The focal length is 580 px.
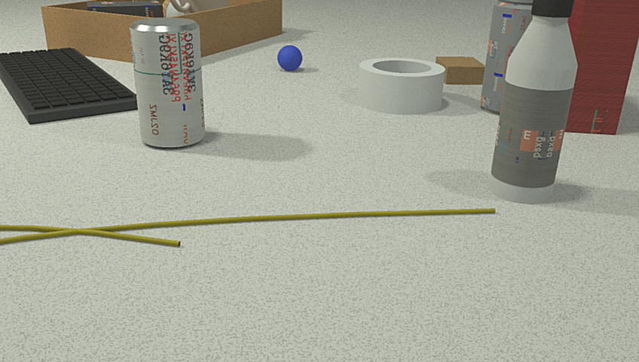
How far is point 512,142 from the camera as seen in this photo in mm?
480

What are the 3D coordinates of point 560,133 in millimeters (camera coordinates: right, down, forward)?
(196, -39, 473)

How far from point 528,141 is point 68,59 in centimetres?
70.2

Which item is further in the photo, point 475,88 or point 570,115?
point 475,88

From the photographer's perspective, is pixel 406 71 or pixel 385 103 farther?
pixel 406 71

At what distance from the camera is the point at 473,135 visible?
0.656 meters

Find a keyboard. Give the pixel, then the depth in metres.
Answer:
(62,86), 0.741 metres

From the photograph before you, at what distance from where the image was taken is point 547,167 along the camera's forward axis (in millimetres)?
481

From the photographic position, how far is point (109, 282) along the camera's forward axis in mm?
371

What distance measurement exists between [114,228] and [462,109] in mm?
480

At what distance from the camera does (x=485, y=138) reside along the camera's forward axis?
647mm

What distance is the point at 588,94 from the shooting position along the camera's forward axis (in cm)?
65.4

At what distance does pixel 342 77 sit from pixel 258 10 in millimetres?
336

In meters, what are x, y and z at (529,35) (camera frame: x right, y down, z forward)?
(0.165, -0.114, 0.457)

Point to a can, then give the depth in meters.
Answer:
(168, 81), 0.560 meters

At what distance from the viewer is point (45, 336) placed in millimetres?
321

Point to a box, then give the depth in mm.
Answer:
(462, 70), 862 mm

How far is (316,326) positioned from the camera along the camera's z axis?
33.4 centimetres

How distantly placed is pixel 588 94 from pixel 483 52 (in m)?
0.478

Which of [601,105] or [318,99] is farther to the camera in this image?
[318,99]
